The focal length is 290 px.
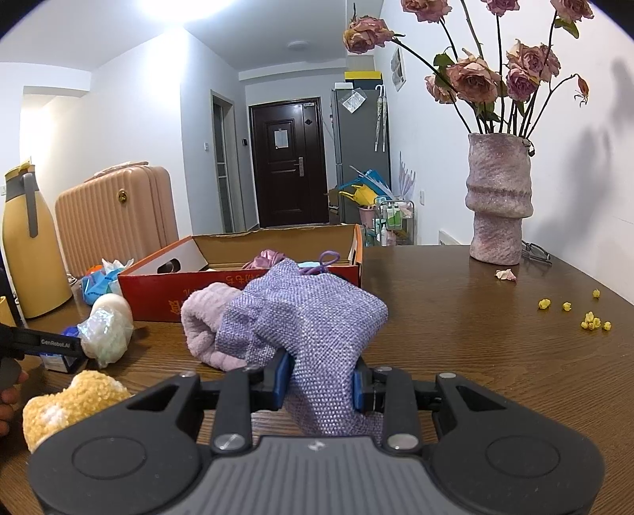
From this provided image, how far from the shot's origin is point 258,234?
528 millimetres

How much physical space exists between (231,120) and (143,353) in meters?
4.16

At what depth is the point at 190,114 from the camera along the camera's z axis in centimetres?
244.8

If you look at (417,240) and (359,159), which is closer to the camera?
(417,240)

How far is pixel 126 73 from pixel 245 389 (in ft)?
12.01

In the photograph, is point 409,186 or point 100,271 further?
point 409,186

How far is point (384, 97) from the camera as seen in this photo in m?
2.47

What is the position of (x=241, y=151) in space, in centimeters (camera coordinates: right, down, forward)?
(-112.7, -198.4, 394.9)

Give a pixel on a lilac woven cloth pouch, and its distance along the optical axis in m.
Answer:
[309,317], 0.127 m

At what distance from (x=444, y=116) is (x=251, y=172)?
153.49 inches

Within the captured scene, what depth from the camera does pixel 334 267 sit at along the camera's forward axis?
300mm

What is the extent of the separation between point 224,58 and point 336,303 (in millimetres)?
4446

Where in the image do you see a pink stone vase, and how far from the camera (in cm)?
(497,198), 42.2 cm

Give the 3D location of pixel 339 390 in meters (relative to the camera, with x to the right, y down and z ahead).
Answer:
(0.008, 0.039, 0.107)

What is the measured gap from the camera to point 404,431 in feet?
0.20

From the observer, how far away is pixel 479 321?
1.006 feet

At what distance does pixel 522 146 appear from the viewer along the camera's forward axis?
0.37 m

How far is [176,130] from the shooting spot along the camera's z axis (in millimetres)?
2315

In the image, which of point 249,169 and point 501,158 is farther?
point 249,169
